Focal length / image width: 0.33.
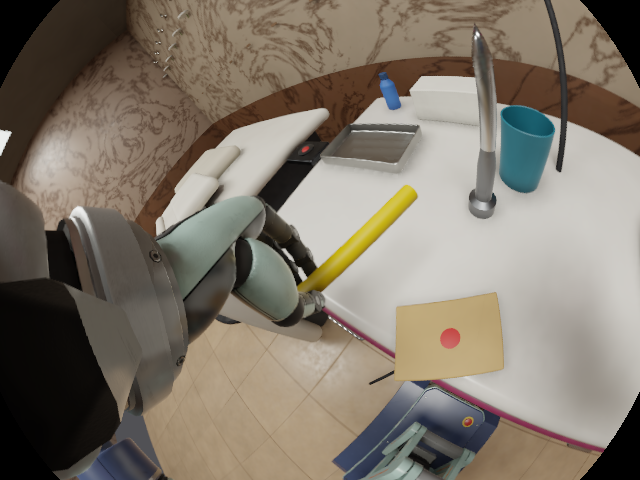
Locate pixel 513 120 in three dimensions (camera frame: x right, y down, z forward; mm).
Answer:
(320, -197, 208)

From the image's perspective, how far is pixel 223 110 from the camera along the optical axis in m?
1.848

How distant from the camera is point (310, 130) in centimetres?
64.1

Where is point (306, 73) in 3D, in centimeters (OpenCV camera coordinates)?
(-7.6, -93.8, 94.5)

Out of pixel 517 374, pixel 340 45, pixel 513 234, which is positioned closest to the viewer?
pixel 517 374

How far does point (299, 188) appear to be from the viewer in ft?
1.732

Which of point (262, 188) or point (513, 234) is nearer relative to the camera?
point (513, 234)

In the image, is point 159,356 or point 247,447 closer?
point 159,356

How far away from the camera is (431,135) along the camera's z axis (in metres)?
0.407

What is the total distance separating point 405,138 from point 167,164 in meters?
2.803

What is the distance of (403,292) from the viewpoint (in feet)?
0.908

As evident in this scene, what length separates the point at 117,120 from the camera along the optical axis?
4.623 feet

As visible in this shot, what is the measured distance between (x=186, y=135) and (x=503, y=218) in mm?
3054

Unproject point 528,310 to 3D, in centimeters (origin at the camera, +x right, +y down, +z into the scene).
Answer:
(26.7, 9.0, 16.8)

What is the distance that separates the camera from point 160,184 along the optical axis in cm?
212.1

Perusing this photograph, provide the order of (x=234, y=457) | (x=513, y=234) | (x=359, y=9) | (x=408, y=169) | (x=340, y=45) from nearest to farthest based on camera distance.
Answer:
(x=513, y=234)
(x=408, y=169)
(x=359, y=9)
(x=340, y=45)
(x=234, y=457)

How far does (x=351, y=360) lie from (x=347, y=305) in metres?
0.930

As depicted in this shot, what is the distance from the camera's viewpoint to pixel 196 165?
964 millimetres

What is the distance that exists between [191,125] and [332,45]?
7.586 feet

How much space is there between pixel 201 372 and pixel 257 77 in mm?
2443

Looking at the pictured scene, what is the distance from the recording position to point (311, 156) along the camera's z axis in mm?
554

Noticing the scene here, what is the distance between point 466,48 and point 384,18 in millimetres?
321
